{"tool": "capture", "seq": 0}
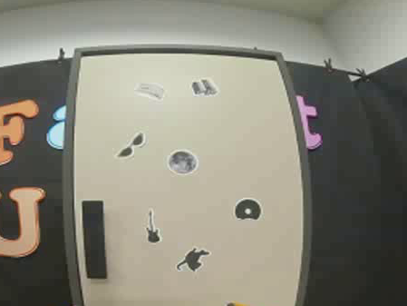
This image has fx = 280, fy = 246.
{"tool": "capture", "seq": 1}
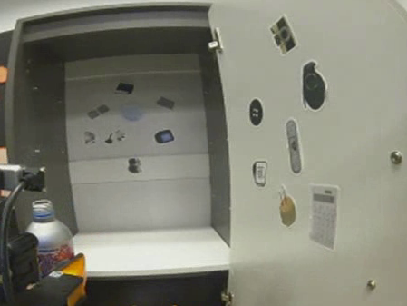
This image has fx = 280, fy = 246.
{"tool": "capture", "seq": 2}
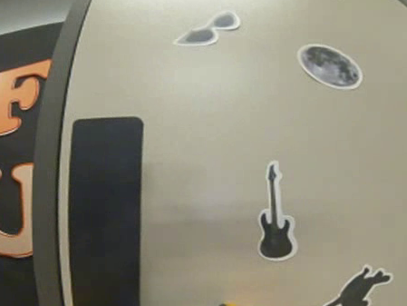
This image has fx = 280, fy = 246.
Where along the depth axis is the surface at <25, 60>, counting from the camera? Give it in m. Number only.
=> 0.641
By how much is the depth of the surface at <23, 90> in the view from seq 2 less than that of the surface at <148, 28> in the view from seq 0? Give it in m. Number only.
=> 0.578
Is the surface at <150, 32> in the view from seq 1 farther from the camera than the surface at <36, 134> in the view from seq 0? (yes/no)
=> no
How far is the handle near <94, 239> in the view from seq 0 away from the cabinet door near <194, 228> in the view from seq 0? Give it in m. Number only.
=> 0.155
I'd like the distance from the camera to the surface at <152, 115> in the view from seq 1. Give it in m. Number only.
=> 0.797
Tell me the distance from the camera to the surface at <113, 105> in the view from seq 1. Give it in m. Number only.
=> 0.770
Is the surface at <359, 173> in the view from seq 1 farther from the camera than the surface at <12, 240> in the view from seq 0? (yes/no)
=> no
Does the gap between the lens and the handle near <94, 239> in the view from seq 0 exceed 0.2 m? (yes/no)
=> yes
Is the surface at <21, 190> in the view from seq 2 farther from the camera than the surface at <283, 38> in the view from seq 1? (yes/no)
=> yes
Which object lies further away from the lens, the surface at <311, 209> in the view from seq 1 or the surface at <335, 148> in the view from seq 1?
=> surface at <311, 209> in the view from seq 1
